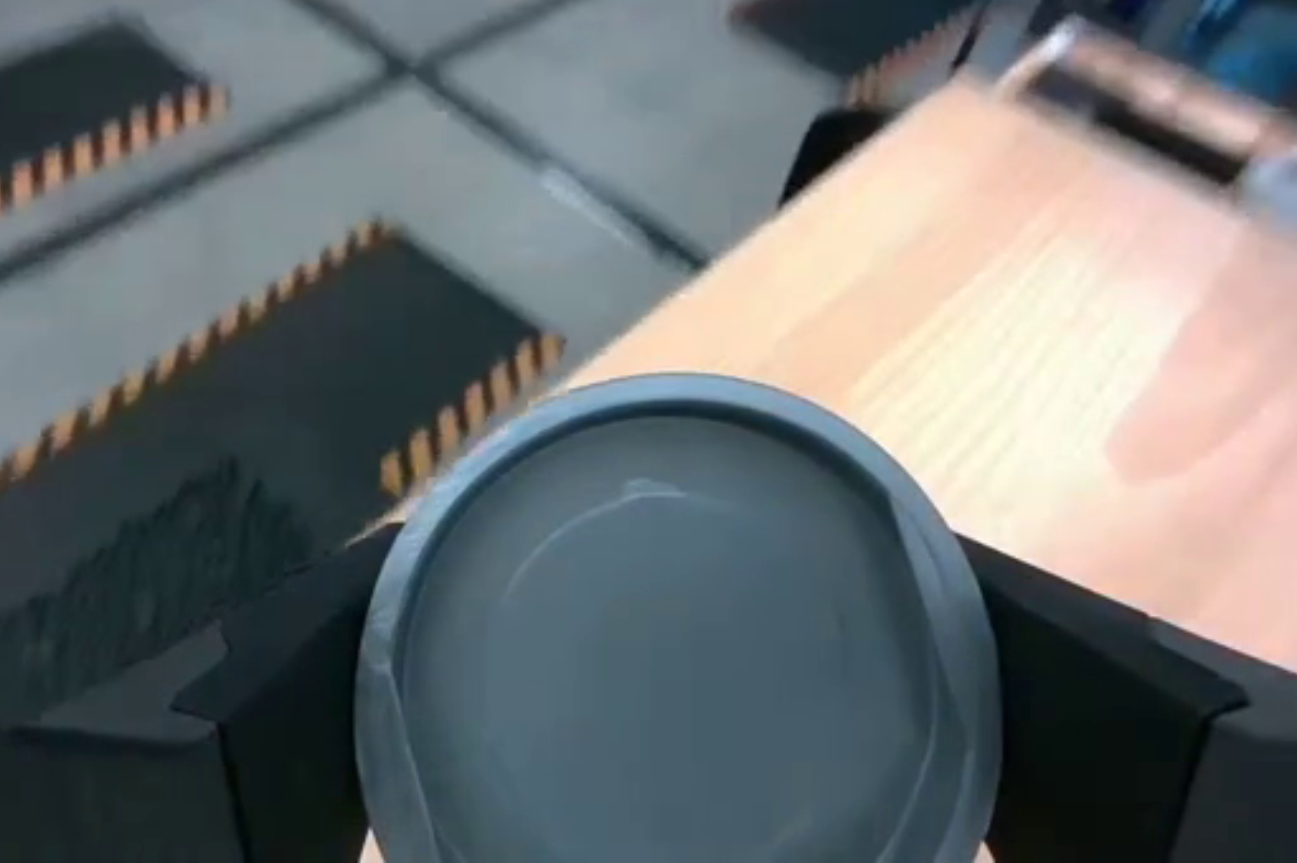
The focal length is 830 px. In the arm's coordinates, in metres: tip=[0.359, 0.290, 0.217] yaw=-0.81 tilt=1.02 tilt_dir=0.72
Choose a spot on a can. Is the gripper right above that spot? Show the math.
Can: pixel (686, 623)
Where the gripper would land: (652, 557)
Offset right in the picture ≈ 0.001 m
Offset up in the picture ≈ -0.016 m
Picture right, in the arm's axes = (cos(yaw), sin(yaw)) = (cos(-0.81), sin(-0.81)) = (0.689, -0.724)
Picture up, in the arm's axes = (-sin(yaw), cos(yaw)) = (0.724, 0.689)
Move = offset right · picture right + offset up · picture up = 0.001 · (0.689, -0.724) + (-0.016) · (0.724, 0.689) = (-0.011, -0.012) m
New position = tip + move = (0.359, 0.290) + (-0.011, -0.012) = (0.348, 0.278) m
Length of the move = √((-0.011)² + (-0.012)²) = 0.016 m
Lined up (within 0.02 m)? 0.016 < 0.02, so yes
